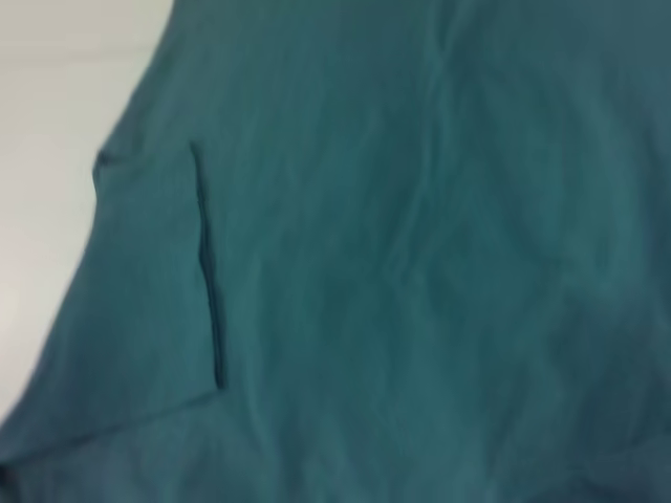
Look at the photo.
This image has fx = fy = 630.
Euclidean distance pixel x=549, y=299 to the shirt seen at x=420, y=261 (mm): 69
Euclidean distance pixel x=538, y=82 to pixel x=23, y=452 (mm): 391
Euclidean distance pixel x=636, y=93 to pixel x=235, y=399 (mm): 263
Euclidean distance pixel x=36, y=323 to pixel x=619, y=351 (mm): 400
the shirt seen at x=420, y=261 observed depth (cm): 33
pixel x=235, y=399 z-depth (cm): 36
